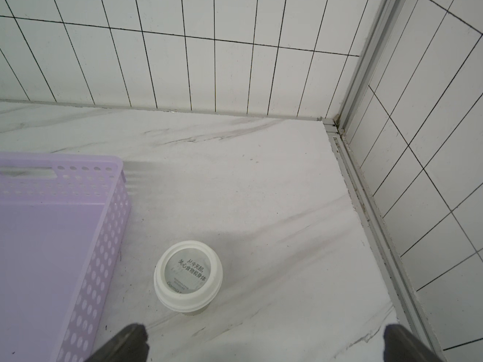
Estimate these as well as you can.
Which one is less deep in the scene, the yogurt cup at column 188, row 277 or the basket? yogurt cup
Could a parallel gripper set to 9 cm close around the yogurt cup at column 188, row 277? yep
